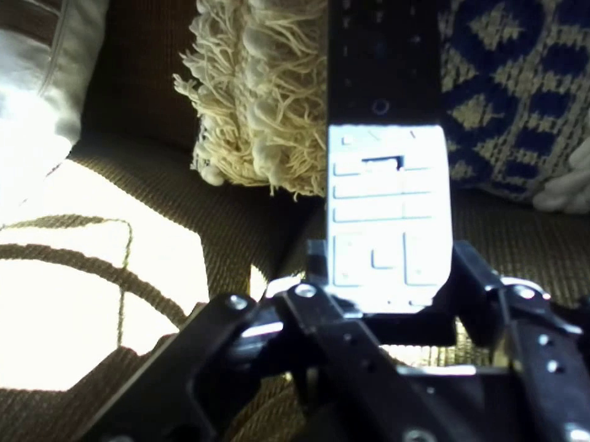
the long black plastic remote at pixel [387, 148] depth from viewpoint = 160 millimeters.
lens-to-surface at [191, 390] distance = 89 millimeters.
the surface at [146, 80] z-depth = 361 millimeters.
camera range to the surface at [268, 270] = 303 millimeters.
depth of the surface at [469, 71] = 222 millimeters.
